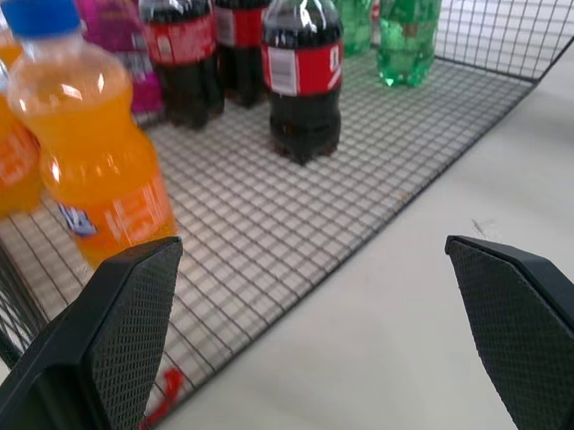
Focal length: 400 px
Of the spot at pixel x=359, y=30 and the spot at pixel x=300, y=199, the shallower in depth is the spot at pixel x=300, y=199.
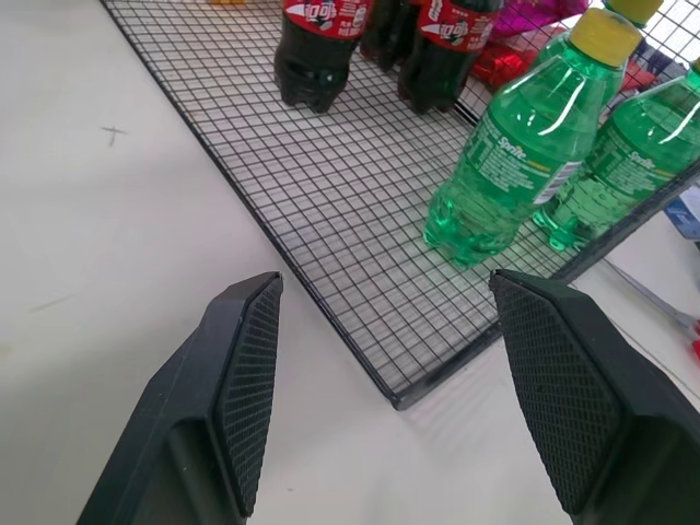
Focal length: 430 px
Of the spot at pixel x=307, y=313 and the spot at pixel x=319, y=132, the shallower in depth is the spot at pixel x=307, y=313.
